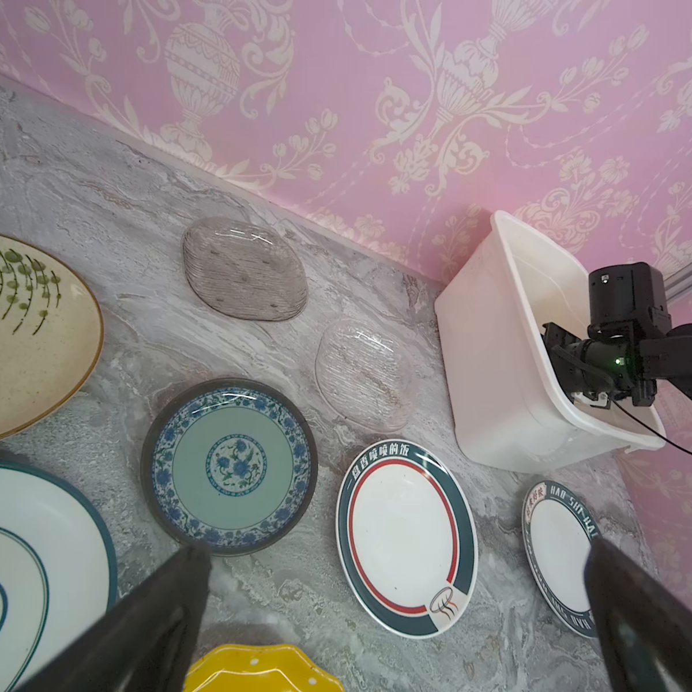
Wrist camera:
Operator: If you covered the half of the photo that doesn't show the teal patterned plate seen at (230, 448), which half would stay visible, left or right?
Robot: left
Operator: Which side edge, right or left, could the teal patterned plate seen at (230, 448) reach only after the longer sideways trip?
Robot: right
